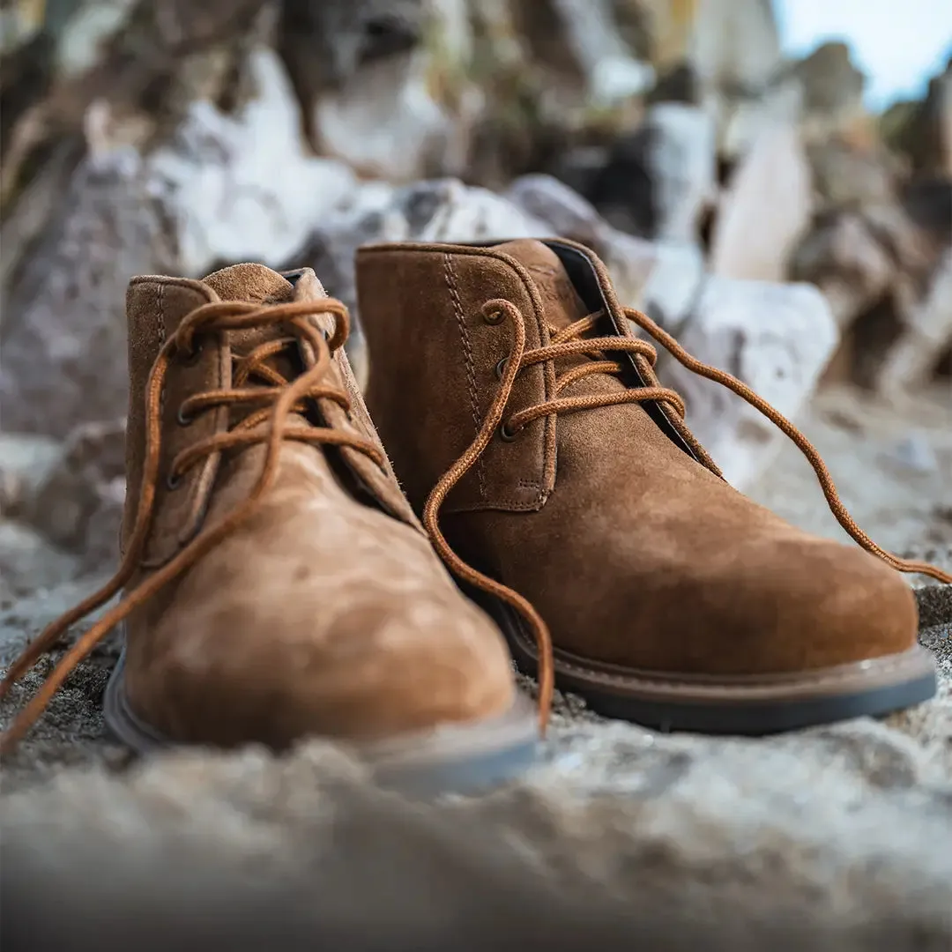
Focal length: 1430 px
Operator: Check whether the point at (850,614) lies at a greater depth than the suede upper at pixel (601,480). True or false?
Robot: false
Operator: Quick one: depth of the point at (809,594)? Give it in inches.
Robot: ~15.9 in
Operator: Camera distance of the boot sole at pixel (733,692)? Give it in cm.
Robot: ~40.4 cm
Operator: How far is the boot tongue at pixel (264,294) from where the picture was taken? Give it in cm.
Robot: ~45.8 cm
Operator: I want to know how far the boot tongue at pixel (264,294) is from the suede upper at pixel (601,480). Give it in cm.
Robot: ~12.4 cm
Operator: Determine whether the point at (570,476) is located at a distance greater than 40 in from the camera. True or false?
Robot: false
